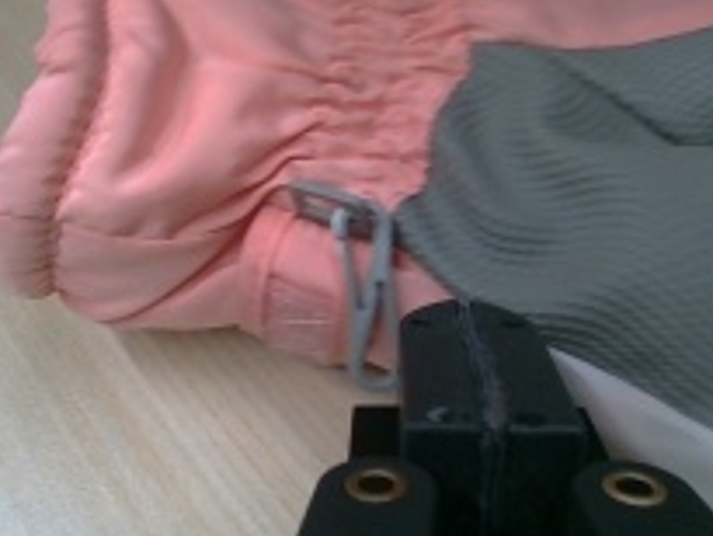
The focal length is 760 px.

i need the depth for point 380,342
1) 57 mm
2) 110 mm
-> 2) 110 mm
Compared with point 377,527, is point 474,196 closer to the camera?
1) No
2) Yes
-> 1) No
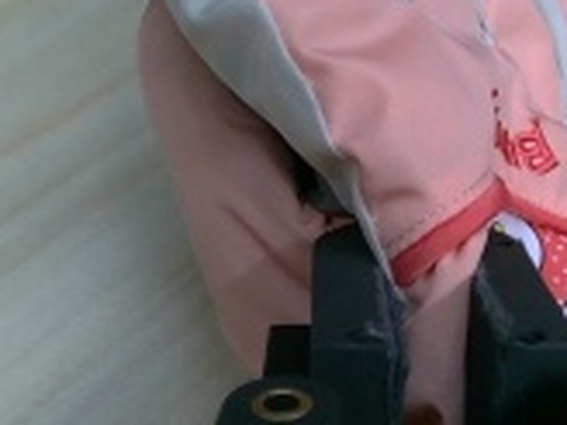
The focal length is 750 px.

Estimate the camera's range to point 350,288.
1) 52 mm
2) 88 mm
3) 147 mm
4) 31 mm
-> 2) 88 mm
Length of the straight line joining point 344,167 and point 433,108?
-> 15 mm
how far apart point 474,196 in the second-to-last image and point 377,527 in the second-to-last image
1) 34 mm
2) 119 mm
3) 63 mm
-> 3) 63 mm
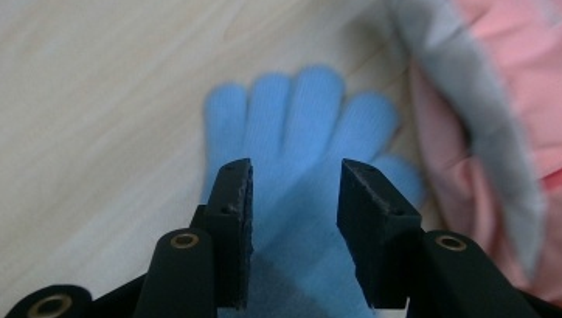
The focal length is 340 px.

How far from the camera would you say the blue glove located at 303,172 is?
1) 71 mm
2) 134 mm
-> 2) 134 mm
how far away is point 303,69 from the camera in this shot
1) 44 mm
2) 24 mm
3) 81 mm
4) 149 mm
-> 4) 149 mm
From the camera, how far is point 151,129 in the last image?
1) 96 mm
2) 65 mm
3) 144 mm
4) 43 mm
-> 3) 144 mm
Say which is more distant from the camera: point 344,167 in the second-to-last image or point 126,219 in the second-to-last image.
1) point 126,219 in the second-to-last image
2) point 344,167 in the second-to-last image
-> 1) point 126,219 in the second-to-last image
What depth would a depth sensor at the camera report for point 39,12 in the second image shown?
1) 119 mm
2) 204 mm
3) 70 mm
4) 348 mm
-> 2) 204 mm
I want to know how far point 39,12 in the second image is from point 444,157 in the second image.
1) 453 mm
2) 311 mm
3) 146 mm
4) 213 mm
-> 3) 146 mm
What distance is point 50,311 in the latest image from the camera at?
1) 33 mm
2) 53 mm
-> 2) 53 mm
